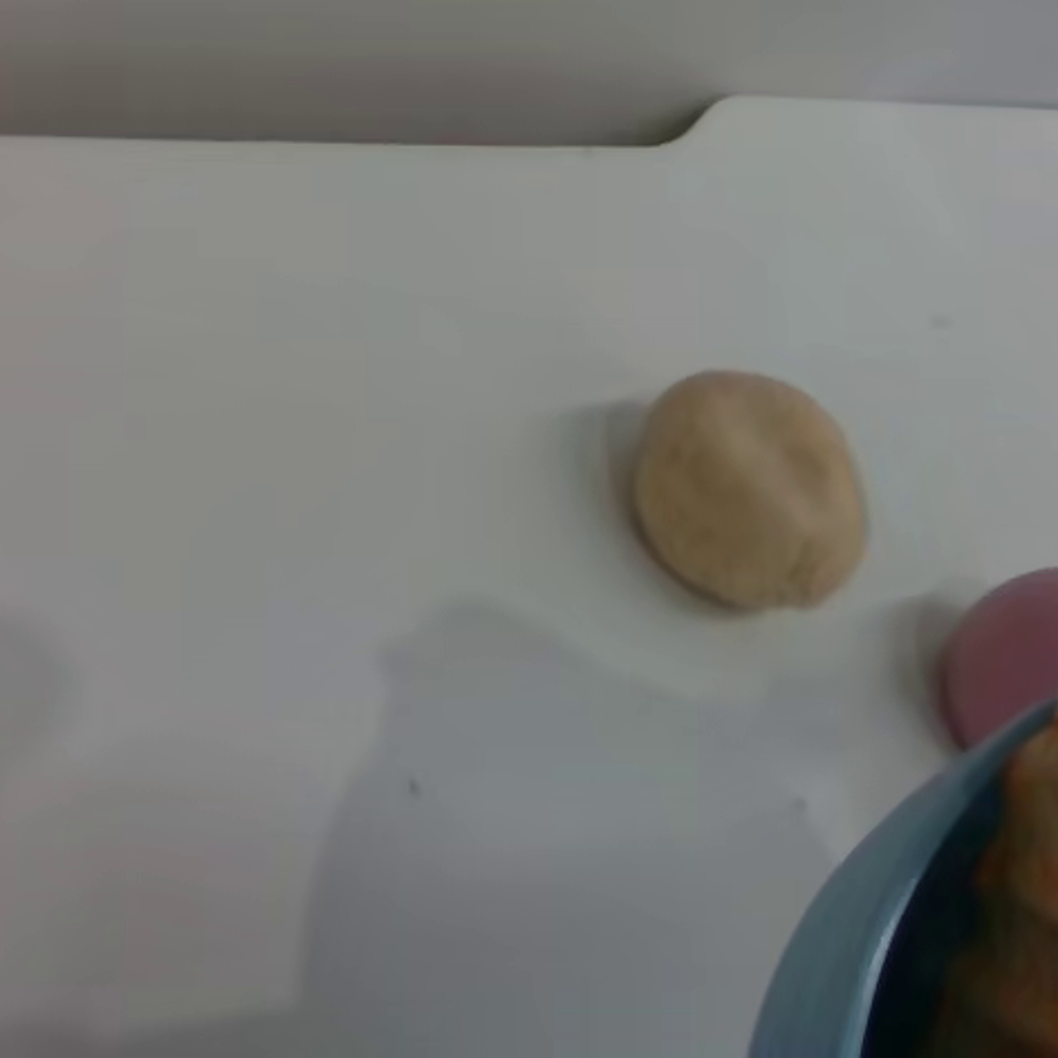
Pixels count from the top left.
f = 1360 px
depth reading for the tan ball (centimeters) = 34.2
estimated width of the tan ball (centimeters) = 5.7
